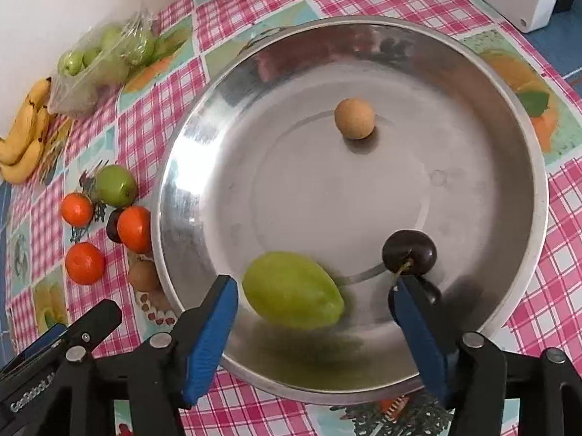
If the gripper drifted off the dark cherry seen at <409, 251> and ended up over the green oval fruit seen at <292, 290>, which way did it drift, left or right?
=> left
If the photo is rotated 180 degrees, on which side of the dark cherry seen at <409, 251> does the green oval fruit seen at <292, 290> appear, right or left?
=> right
